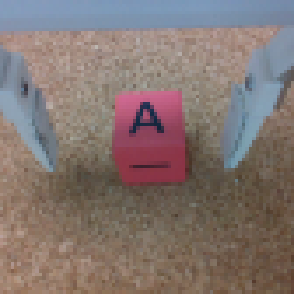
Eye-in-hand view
Q1. Is the block seen at (148, 138) less than 0.67 inches wide?
1) Yes 2) No
A1. 2)

Q2. The cork seen at (148, 229) stays where it is. Does the block seen at (148, 138) need to move up or down in the image to get there?
1) down 2) up
A2. 1)

